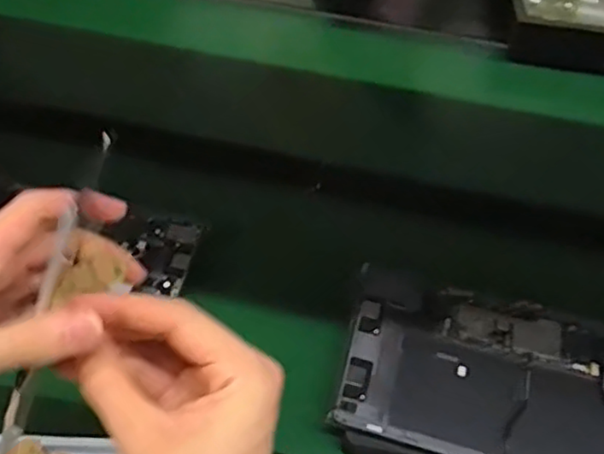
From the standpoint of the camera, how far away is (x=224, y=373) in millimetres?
284

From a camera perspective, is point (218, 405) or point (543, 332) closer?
point (218, 405)

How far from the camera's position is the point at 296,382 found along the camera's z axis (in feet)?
1.734

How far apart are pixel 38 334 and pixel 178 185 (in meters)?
0.455

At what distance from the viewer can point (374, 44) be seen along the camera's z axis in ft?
3.224

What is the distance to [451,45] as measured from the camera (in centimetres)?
96.2

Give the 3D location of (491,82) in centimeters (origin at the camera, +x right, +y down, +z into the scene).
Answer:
(25.5, -19.4, 96.2)

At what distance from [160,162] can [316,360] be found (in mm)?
291

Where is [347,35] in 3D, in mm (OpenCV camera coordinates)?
(61, -269, 988)

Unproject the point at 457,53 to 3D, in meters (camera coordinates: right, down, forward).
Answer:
(0.208, -0.233, 0.959)

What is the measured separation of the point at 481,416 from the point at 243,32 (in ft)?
2.222

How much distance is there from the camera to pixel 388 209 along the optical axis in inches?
27.99

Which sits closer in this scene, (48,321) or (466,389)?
(48,321)

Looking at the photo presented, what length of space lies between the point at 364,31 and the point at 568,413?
63.0 cm

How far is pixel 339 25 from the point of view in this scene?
98.4 centimetres

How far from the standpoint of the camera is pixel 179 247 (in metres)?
0.591

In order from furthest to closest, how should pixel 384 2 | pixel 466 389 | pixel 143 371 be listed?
pixel 384 2, pixel 466 389, pixel 143 371

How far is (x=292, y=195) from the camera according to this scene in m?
0.706

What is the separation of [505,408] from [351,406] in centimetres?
12.0

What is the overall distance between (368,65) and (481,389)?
1.915ft

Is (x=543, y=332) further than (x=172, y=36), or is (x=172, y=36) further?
(x=172, y=36)

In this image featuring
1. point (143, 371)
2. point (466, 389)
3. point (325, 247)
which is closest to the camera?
point (143, 371)

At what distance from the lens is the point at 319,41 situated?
0.994m
